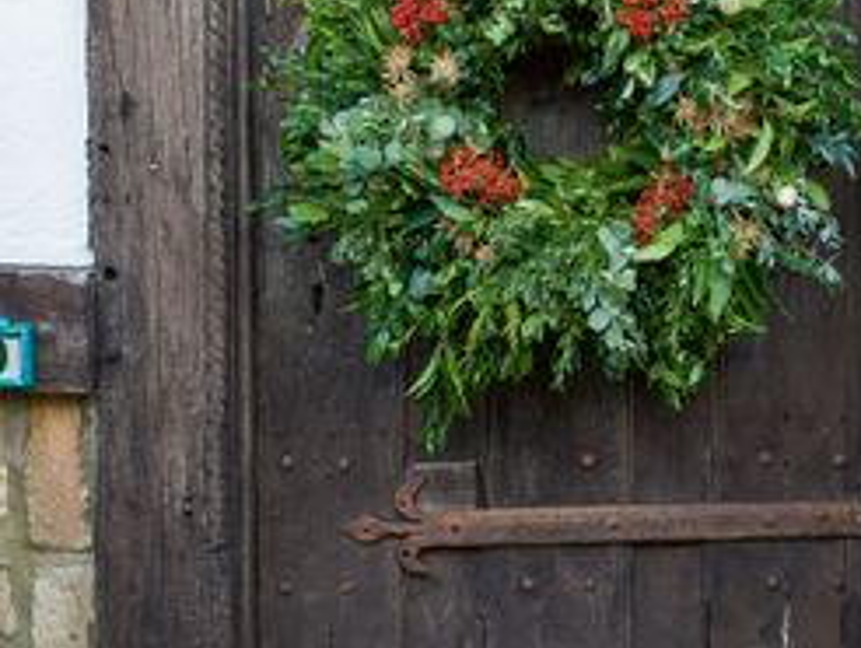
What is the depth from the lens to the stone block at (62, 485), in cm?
285.0
